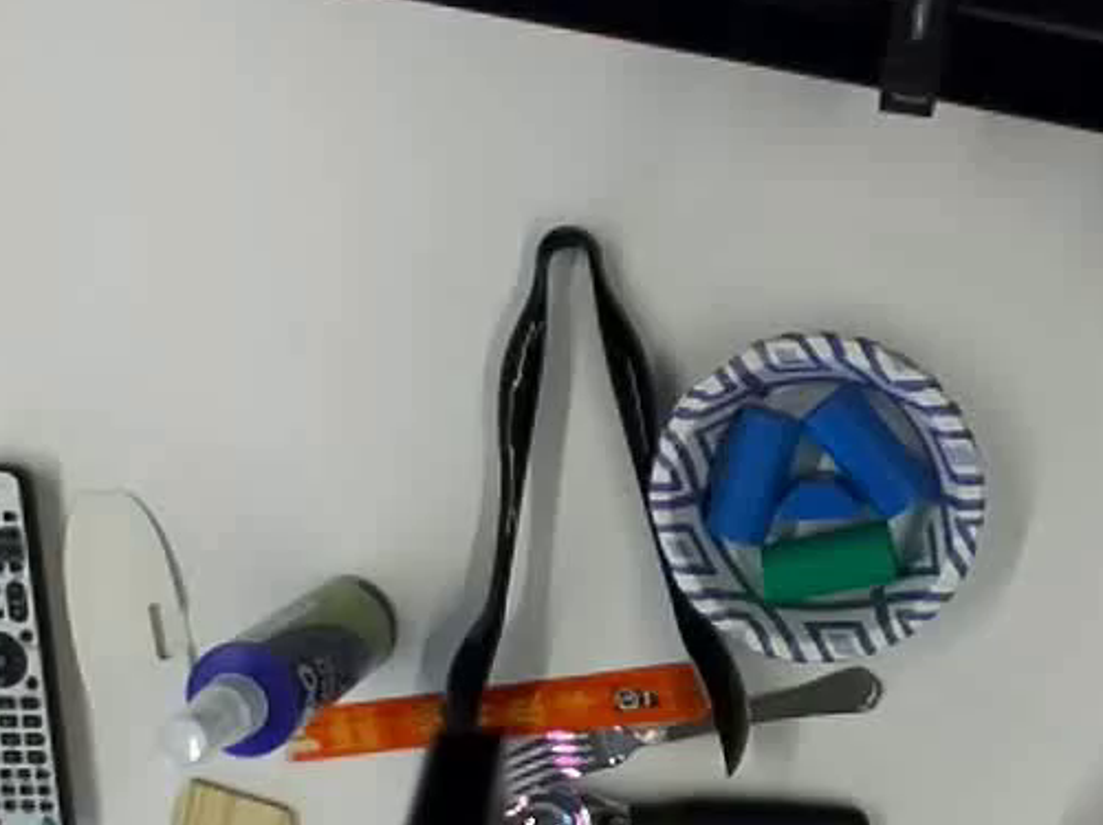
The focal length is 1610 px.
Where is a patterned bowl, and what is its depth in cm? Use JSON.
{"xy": [813, 632], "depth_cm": 75.3}
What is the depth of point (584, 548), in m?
0.80
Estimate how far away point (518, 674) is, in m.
0.82
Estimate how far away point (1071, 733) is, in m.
0.77
